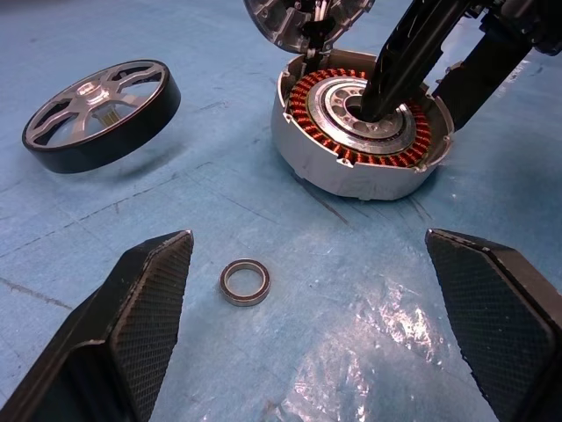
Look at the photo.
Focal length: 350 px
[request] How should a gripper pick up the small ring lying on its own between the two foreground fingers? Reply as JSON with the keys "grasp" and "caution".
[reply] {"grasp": "Close the fingers gently on opposite sides of the ring's outer edge", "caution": "It lies flat and low, so approach slowly and avoid pressing hard into the table"}
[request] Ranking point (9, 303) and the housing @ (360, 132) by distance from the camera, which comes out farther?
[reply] It would be the housing @ (360, 132).
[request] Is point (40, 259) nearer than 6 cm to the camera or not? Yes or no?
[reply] no
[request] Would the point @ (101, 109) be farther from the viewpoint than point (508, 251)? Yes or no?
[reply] yes
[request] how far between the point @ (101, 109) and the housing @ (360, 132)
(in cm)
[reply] Best guess: 13.1 cm.
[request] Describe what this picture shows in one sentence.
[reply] Parts of what looks like a motor, including an open grey casing with a ring of reddish coils, a spoked wheel-like part and a small metal ring, lie on a blue surface, with dark gripper fingers in the foreground and black robotic parts reaching in at the top right.
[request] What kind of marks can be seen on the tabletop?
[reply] It has dark scratches and scuff lines.
